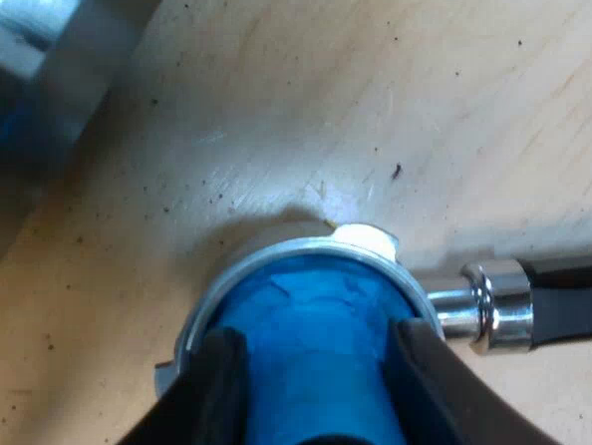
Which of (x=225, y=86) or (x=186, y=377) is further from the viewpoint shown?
(x=225, y=86)

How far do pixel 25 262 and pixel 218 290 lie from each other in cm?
5.7

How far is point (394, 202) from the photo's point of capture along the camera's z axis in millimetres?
164

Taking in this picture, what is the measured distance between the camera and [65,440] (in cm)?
15.5

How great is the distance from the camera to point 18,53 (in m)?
0.10

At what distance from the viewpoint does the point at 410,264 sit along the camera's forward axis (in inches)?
6.55

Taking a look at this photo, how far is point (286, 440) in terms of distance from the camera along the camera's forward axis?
0.08 m

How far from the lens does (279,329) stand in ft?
0.35

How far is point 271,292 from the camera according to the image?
0.12 meters

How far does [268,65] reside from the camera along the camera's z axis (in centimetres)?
15.5

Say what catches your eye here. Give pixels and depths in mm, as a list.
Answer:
- tamper (307, 316): 109 mm

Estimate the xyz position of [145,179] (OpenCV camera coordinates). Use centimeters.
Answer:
(-3.8, -1.1, 15.2)

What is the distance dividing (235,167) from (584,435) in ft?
0.43

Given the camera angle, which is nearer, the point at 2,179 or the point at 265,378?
the point at 265,378

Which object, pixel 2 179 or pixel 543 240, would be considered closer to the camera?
pixel 2 179

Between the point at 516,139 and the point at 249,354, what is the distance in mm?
104

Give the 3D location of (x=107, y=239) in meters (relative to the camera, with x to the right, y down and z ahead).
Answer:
(-0.047, 0.004, 0.152)
